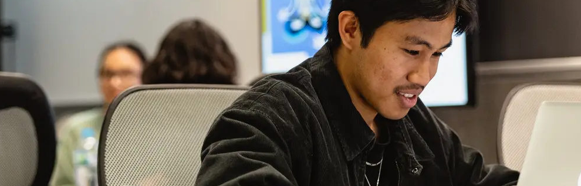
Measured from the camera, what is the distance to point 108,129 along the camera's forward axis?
1.41 meters

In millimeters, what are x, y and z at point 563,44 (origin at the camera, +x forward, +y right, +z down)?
(2941, 881, -157)

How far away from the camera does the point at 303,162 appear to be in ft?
4.15

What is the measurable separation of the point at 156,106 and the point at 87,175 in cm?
135

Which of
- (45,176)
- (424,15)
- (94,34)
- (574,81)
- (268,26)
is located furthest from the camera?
(94,34)

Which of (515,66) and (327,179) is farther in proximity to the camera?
(515,66)

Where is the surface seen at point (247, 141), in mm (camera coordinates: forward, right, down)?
(1176, -56, 64)

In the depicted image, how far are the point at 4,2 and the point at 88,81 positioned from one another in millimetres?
740

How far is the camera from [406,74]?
133 centimetres

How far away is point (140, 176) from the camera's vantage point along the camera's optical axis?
1418 millimetres

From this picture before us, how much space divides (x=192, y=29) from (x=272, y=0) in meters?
0.38

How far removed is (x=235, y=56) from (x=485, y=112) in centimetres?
91

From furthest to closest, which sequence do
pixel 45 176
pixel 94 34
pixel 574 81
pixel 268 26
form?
pixel 94 34 > pixel 268 26 > pixel 574 81 > pixel 45 176

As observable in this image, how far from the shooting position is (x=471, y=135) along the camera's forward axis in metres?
3.16

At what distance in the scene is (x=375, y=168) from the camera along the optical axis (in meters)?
1.47

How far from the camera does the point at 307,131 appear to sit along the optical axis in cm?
128

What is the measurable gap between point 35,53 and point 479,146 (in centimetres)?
265

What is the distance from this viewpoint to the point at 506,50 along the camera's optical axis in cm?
309

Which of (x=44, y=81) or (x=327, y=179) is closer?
(x=327, y=179)

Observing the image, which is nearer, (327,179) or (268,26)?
(327,179)

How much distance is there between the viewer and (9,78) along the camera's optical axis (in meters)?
2.06

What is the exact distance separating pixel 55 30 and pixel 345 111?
365 cm

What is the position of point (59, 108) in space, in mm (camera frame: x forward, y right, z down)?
(4724, -1219, 81)
